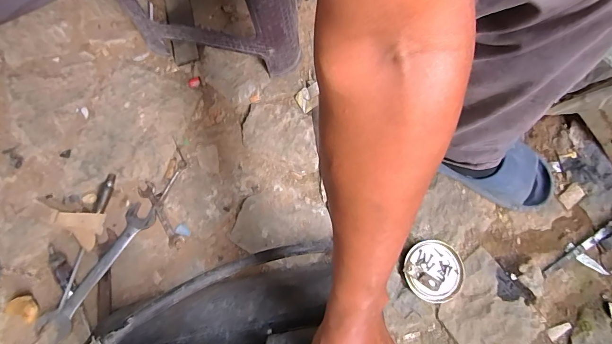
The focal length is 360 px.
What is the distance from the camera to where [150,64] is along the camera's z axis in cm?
73.3

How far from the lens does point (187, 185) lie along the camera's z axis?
0.678m

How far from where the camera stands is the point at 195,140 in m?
0.700

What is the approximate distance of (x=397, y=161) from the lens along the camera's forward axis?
0.226 metres

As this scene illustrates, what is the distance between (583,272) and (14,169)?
1.080 metres

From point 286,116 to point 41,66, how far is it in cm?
50.8

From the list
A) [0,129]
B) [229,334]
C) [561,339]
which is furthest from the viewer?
[0,129]

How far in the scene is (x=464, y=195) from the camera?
66.9 centimetres

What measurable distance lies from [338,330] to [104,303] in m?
0.515

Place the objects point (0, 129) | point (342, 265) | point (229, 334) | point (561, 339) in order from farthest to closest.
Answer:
point (0, 129) → point (561, 339) → point (229, 334) → point (342, 265)

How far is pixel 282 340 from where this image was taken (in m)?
0.393

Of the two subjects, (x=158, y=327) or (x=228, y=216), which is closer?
(x=158, y=327)

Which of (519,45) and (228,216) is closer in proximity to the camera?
(519,45)

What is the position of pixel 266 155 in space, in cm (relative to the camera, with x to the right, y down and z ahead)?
(-7.6, -3.1, 68.8)

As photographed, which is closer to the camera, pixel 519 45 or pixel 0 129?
pixel 519 45

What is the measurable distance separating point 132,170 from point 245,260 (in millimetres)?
317

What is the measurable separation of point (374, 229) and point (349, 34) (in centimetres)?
13.4

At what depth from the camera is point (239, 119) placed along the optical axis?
71.2 centimetres

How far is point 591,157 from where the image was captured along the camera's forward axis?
682 mm

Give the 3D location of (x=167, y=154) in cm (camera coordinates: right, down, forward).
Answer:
(-26.7, -3.4, 68.7)

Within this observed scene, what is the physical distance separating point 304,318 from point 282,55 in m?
0.456

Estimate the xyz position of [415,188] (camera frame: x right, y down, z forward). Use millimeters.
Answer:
(74, 11, 241)

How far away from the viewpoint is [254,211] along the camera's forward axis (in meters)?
0.656
